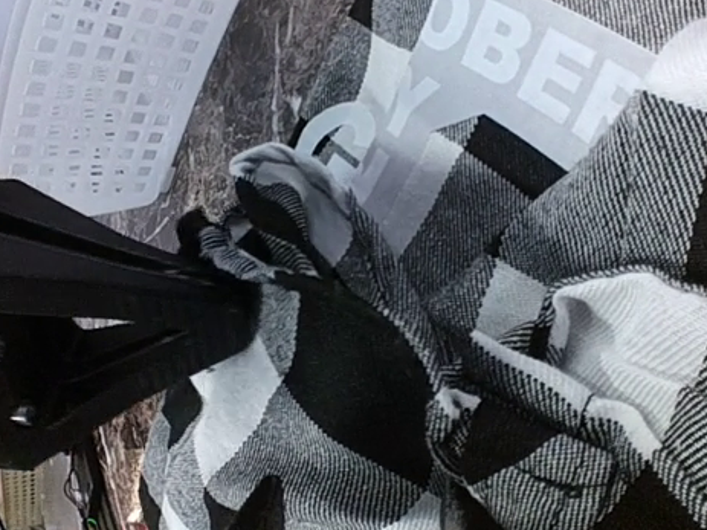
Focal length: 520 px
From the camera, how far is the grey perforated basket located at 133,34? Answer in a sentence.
It's roughly 20.2 cm from the lens.
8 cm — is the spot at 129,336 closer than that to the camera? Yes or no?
no
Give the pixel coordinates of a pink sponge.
I can't tell, because I don't see any pink sponge.
